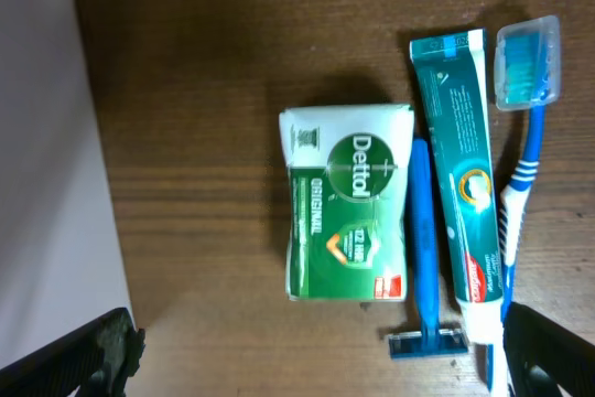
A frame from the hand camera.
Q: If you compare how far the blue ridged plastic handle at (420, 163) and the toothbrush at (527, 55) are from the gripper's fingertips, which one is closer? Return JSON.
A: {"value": "blue ridged plastic handle"}
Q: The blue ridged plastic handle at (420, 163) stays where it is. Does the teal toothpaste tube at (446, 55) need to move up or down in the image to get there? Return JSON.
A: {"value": "down"}
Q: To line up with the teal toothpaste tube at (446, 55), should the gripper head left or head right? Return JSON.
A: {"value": "right"}
